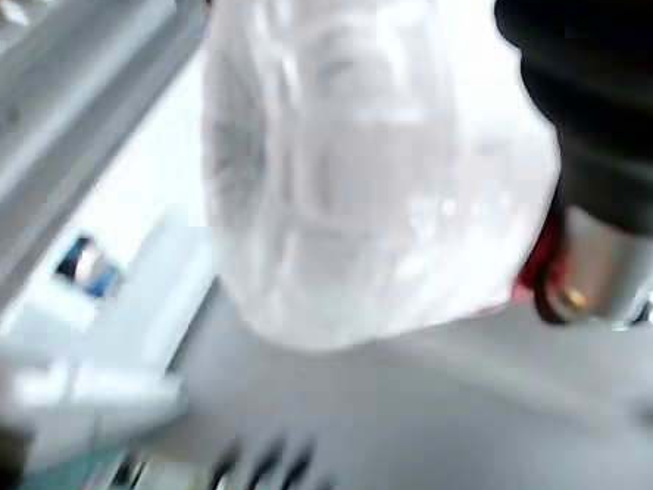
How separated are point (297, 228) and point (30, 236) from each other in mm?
255

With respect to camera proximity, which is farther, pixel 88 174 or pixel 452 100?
pixel 88 174

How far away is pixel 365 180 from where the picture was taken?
63mm

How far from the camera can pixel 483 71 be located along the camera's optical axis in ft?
0.216

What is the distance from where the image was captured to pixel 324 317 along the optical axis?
0.086m

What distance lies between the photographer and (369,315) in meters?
0.091

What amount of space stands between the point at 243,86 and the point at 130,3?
344 mm

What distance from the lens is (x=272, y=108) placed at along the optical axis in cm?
6.4

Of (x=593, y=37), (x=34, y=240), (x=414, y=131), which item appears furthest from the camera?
(x=34, y=240)

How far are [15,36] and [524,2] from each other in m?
0.373

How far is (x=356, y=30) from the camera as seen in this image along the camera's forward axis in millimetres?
61

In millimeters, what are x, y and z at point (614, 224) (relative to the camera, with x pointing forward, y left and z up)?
(62, -41, 3)

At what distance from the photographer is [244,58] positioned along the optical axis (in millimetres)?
66

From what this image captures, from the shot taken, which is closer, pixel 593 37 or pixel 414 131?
pixel 593 37

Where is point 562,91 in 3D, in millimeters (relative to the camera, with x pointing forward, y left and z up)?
(51, -28, 18)

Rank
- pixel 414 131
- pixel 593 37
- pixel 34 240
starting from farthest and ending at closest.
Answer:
pixel 34 240
pixel 414 131
pixel 593 37

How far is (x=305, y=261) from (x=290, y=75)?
0.028m

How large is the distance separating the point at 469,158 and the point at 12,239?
0.278 meters

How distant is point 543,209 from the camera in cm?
7.6

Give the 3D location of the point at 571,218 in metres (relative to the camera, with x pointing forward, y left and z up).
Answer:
(0.069, -0.039, 0.004)

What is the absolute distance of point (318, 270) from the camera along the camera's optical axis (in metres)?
0.075

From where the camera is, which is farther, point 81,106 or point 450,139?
point 81,106
